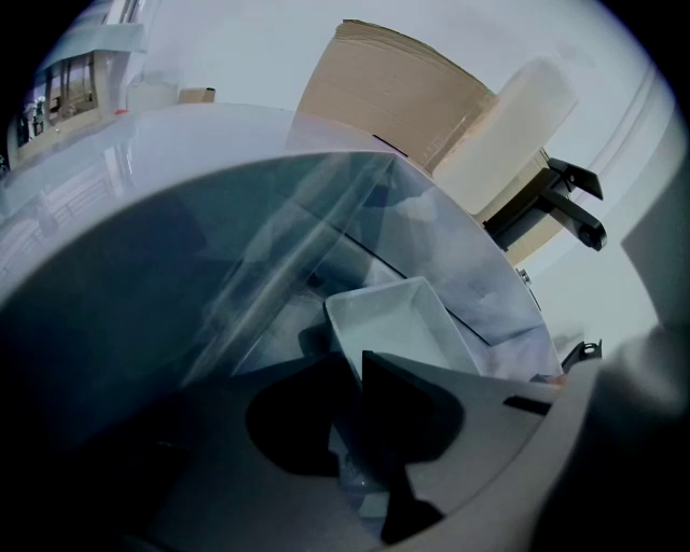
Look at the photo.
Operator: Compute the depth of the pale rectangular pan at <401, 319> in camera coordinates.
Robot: Roughly 194mm.
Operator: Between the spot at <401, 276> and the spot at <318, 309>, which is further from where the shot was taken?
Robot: The spot at <401, 276>.
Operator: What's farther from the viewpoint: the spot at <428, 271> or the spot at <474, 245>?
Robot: The spot at <428, 271>.
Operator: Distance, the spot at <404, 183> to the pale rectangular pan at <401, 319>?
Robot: Roughly 164mm.
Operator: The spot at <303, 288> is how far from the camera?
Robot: Roughly 163mm.
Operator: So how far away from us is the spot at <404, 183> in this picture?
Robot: Roughly 169mm.
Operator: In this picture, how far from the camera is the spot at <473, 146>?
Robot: Roughly 114mm.
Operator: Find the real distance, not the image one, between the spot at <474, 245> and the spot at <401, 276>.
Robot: Roughly 118mm.
